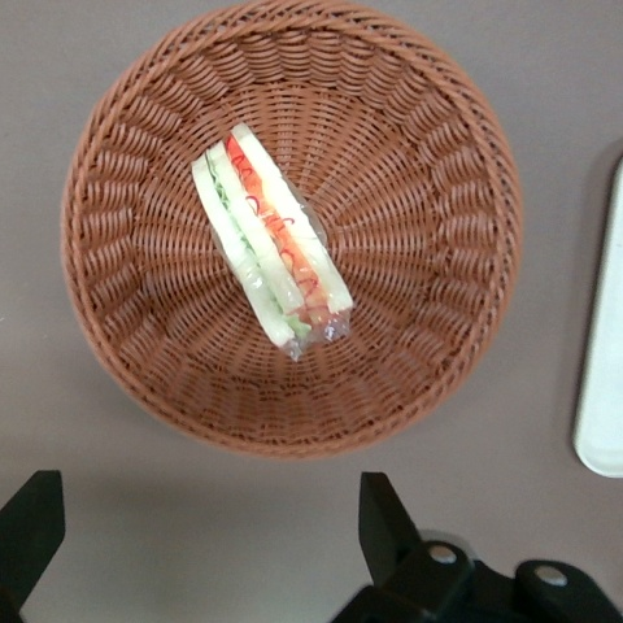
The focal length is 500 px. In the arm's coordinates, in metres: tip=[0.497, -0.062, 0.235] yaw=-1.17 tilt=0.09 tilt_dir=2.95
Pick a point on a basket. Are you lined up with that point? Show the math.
Basket: pixel (133, 323)
Spot straight below the gripper: (249, 318)
Error right in the picture: about -0.084 m
Error up in the picture: about 0.000 m
Picture right, in the arm's axes = (cos(yaw), sin(yaw)) = (cos(-1.17), sin(-1.17)) = (0.390, -0.921)
Picture up, in the arm's axes = (-sin(yaw), cos(yaw)) = (0.921, 0.390)
Move = error right * picture right + error up * picture up = -0.084 * (0.390, -0.921) + 0.000 * (0.921, 0.390) = (-0.033, 0.077) m
New position = tip + move = (0.497, -0.062) + (-0.033, 0.077) = (0.464, 0.015) m
Length of the move = sqrt((-0.033)^2 + 0.077^2) = 0.084 m
Lined up (within 0.02 m)? 0.084 >= 0.02, so no
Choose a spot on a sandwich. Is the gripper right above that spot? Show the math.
Sandwich: pixel (274, 240)
Spot straight below the gripper: (249, 318)
Error right in the picture: about 0.019 m
Error up in the picture: about 0.065 m
Picture right, in the arm's axes = (cos(yaw), sin(yaw)) = (cos(-1.17), sin(-1.17)) = (0.390, -0.921)
Picture up, in the arm's axes = (-sin(yaw), cos(yaw)) = (0.921, 0.390)
Move = error right * picture right + error up * picture up = 0.019 * (0.390, -0.921) + 0.065 * (0.921, 0.390) = (0.067, 0.008) m
New position = tip + move = (0.497, -0.062) + (0.067, 0.008) = (0.564, -0.054) m
Length of the move = sqrt(0.067^2 + 0.008^2) = 0.067 m
Lined up (within 0.02 m)? 0.067 >= 0.02, so no
